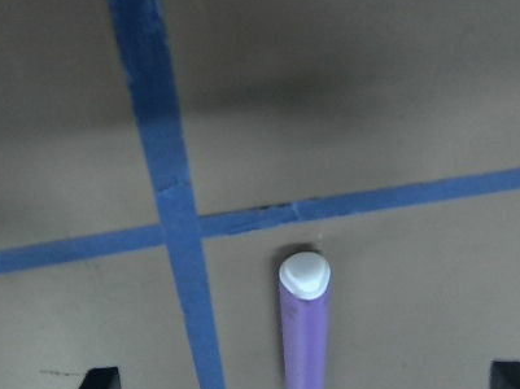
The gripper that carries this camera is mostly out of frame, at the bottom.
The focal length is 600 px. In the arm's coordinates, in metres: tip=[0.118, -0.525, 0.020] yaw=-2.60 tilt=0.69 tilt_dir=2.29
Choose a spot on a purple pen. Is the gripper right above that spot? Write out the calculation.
Purple pen: at (305, 271)
Spot straight below the gripper: (283, 294)
Offset right in the image ≈ 0.007 m
Offset up in the image ≈ 0.008 m
Image right, in the arm's axes = (cos(yaw), sin(yaw)) = (cos(-2.60), sin(-2.60)) = (-0.857, -0.516)
Image up, in the arm's axes = (-sin(yaw), cos(yaw)) = (0.516, -0.857)
Move = offset right * image right + offset up * image up = 0.007 * (-0.857, -0.516) + 0.008 * (0.516, -0.857) = (-0.002, -0.010) m
New position = tip + move = (0.118, -0.525) + (-0.002, -0.010) = (0.116, -0.535) m
Length of the move = sqrt((-0.002)^2 + (-0.010)^2) = 0.010 m
Lined up (within 0.02 m)? 0.010 < 0.02, so yes
